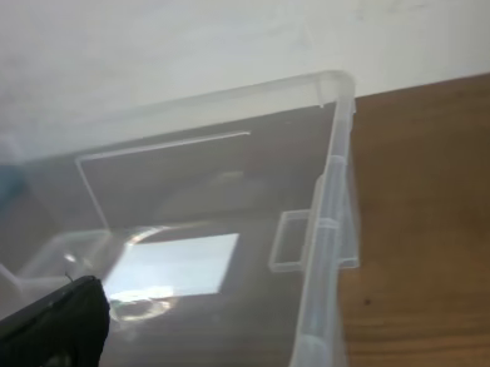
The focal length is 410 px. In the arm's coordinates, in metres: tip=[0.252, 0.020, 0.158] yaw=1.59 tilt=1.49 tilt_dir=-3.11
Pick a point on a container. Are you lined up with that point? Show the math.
Container: at (182, 198)
Going straight down, the gripper lands: below the picture
Offset right in the picture ≈ -0.162 m
Offset up in the picture ≈ 0.281 m
Picture right, in the arm's axes = (cos(yaw), sin(yaw)) = (cos(1.59), sin(1.59)) = (-0.019, 1.000)
Picture up, in the arm's axes = (-sin(yaw), cos(yaw)) = (-1.000, -0.019)
Move = offset right × picture right + offset up × picture up = -0.162 × (-0.019, 1.000) + 0.281 × (-1.000, -0.019) = (-0.278, -0.167) m
Target = tip + move = (0.252, 0.020) + (-0.278, -0.167) = (-0.026, -0.147) m
Distance to move = √((-0.278)² + (-0.167)²) = 0.324 m
Lined up (within 0.02 m)? 0.324 ≥ 0.02, so no
